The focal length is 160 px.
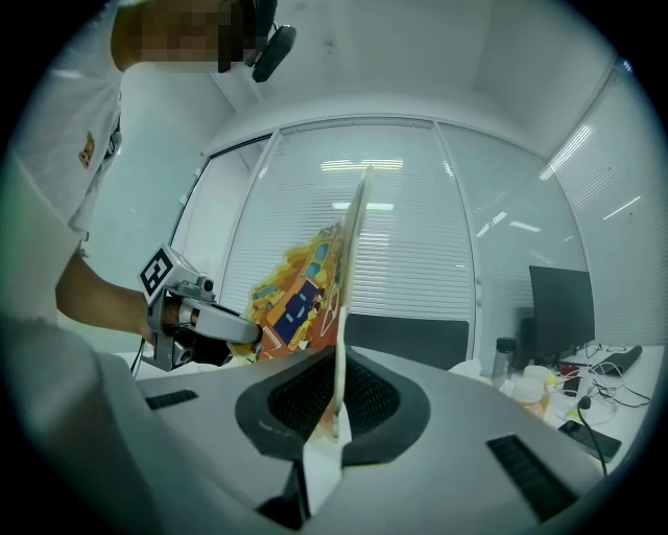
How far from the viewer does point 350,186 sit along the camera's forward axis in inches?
31.39

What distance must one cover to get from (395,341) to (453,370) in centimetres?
23.5

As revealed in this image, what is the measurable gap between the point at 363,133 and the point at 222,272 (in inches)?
51.85

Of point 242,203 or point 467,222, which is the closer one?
point 467,222

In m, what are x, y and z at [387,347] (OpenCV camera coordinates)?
(0.196, 0.297, 0.540)

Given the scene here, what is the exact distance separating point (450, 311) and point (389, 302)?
0.263 metres

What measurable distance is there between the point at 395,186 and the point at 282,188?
0.658 meters

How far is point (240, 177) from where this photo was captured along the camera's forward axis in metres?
1.335

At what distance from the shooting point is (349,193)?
78.5 centimetres

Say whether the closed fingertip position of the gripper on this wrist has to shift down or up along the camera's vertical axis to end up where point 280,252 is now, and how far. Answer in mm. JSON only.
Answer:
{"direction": "up", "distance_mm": 133}

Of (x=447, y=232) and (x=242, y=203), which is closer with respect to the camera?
(x=447, y=232)

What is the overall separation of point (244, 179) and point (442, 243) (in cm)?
172.5

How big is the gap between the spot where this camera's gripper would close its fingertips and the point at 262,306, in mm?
122

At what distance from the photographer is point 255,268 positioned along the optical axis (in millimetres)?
763

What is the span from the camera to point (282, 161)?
96.5cm

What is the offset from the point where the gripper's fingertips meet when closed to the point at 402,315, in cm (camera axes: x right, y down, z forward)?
(27.3, 13.3, 47.9)

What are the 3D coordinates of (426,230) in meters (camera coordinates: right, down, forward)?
(0.421, -0.176, 0.661)

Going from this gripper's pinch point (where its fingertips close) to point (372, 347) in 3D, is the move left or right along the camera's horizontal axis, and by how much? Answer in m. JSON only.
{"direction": "right", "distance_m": 0.145}

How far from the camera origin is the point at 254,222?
0.847 meters

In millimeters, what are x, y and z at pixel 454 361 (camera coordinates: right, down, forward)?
(463, 361, 473)

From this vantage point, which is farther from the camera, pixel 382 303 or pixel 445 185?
pixel 445 185

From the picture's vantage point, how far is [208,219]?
1.283 meters

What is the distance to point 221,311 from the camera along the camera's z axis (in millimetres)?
162

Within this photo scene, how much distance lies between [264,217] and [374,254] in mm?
645

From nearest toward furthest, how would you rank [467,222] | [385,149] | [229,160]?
1. [467,222]
2. [385,149]
3. [229,160]

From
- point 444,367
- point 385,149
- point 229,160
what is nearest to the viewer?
point 444,367

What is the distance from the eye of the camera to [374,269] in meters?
0.656
